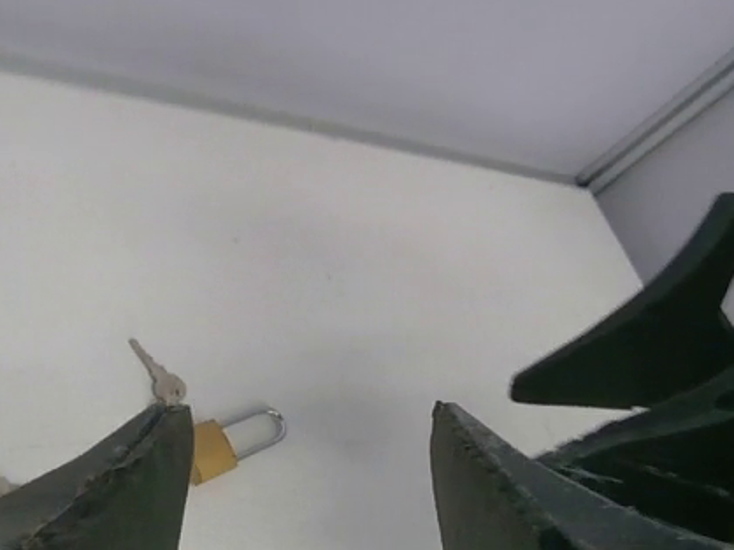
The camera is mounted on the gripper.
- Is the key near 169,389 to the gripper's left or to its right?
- Left.
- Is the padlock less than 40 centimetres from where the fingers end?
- Yes.
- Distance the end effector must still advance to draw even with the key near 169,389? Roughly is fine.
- About 14 centimetres.
